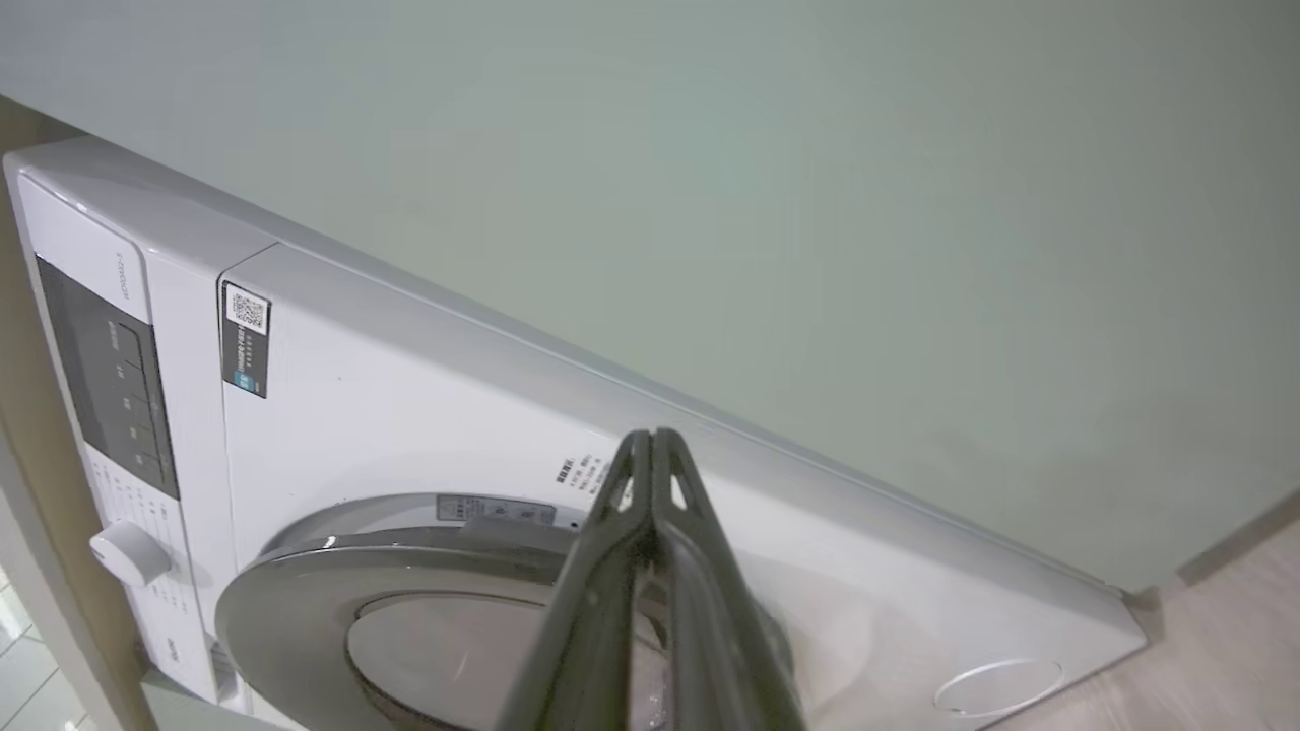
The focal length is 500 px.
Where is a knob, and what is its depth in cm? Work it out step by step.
Location: (127, 553)
Edges: (103, 529), (157, 577)
Apparent size = √((157 − 103)² + (577 − 529)²) = 72 px
Actual size ≈ 5.6 cm
Distance = focal length × actual size ÷ apparent size = 500 × 5.6 ÷ 72 = 38.9 cm
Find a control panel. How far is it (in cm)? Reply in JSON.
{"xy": [112, 375], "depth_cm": 29.9}
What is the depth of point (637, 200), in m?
0.233
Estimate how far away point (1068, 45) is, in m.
0.192
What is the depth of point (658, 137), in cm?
21.8
